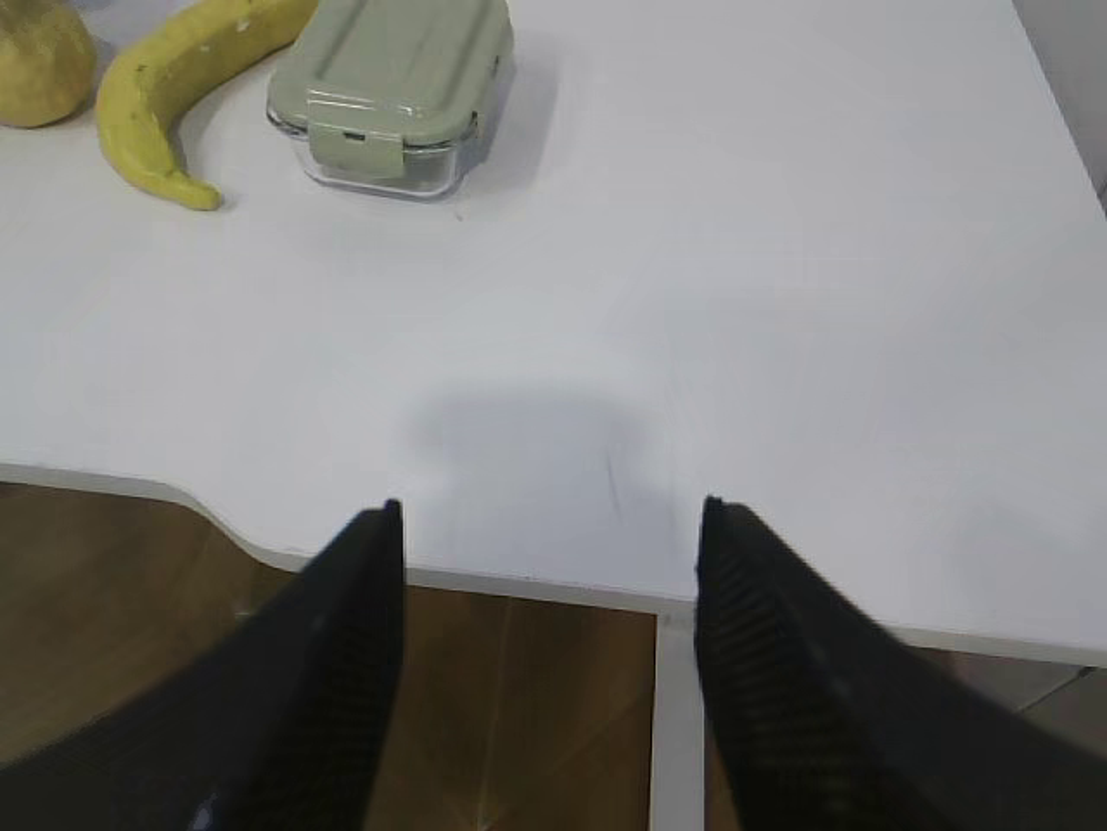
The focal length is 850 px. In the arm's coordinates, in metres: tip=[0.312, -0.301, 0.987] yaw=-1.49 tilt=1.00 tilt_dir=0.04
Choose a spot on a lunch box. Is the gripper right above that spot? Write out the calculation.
Lunch box: at (400, 87)
Spot straight below the gripper: (497, 790)
Gap right in the picture ≈ -0.058 m
Gap up in the picture ≈ 0.316 m
Picture right, in the arm's axes = (cos(yaw), sin(yaw)) = (cos(-1.49), sin(-1.49)) = (0.081, -0.997)
Picture up, in the arm's axes = (-sin(yaw), cos(yaw)) = (0.997, 0.081)
Move = gap right * picture right + gap up * picture up = -0.058 * (0.081, -0.997) + 0.316 * (0.997, 0.081) = (0.310, 0.083) m
Target = tip + move = (0.312, -0.301) + (0.310, 0.083) = (0.622, -0.218) m
Distance to move = sqrt(0.310^2 + 0.083^2) = 0.321 m
Lined up (within 0.02 m)? 0.321 >= 0.02, so no
